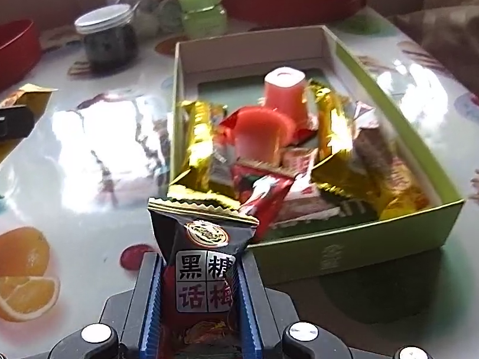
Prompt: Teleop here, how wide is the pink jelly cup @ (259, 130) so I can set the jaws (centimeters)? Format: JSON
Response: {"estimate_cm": 4.0}

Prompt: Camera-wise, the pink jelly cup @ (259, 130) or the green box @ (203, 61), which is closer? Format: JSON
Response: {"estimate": "pink jelly cup"}

